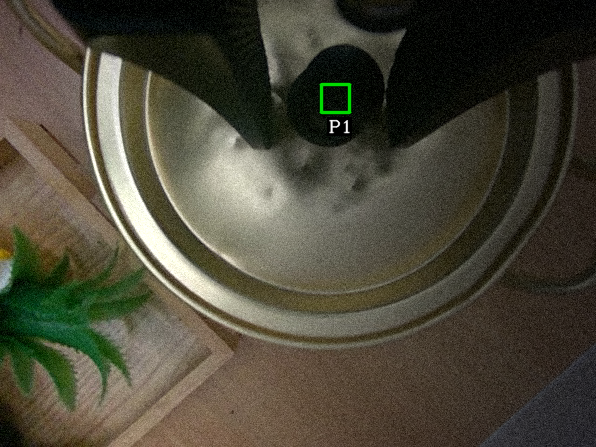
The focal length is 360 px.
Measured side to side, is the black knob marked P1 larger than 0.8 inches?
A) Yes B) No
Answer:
A) Yes
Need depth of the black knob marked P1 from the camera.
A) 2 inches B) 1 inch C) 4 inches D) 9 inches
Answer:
C) 4 inches
